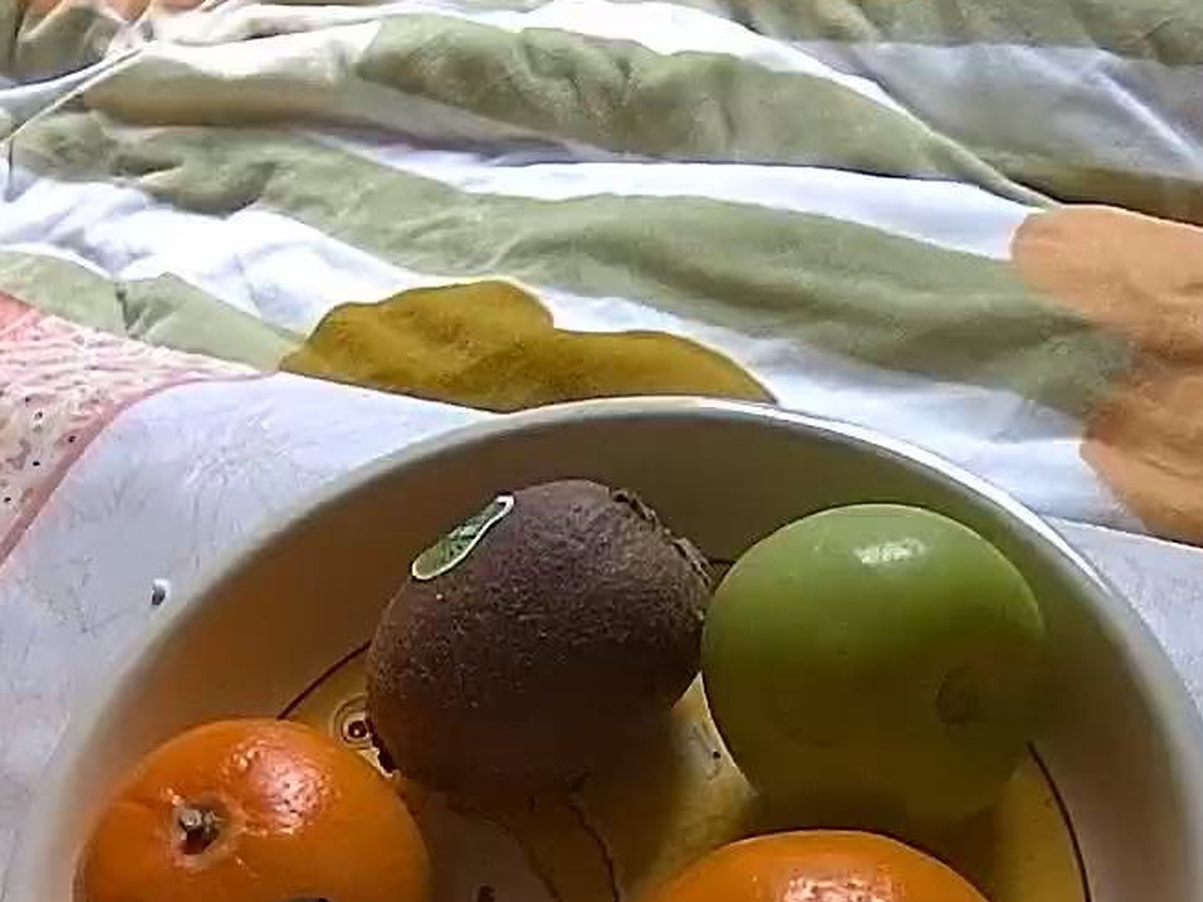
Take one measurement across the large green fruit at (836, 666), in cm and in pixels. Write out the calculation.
Actual span ≈ 5.3 cm
Endpoints: (703, 666), (1044, 666)
Span in the image = 1044 - 703 = 341 px
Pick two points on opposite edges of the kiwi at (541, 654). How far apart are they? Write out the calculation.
Actual span ≈ 4.7 cm
Endpoints: (447, 532), (616, 751)
Span in the image = sqrt((616 - 447)^2 + (751 - 532)^2) = 277 px
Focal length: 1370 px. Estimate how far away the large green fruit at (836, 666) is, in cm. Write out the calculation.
Distance from the camera = focal length * actual span / span in the image = 1370 * 5.3 / 341 = 21.3 cm
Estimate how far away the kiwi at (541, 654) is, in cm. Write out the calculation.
Distance from the camera = focal length * actual span / span in the image = 1370 * 4.7 / 277 = 23.2 cm
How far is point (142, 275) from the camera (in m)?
0.698
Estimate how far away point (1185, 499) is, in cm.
50.3
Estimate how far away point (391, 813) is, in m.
0.202
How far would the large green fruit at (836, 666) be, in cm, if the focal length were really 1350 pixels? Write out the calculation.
Distance from the camera = focal length * actual span / span in the image = 1350 * 5.3 / 341 = 21.0 cm
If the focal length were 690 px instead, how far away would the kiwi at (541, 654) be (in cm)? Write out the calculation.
Distance from the camera = focal length * actual span / span in the image = 690 * 4.7 / 277 = 11.7 cm
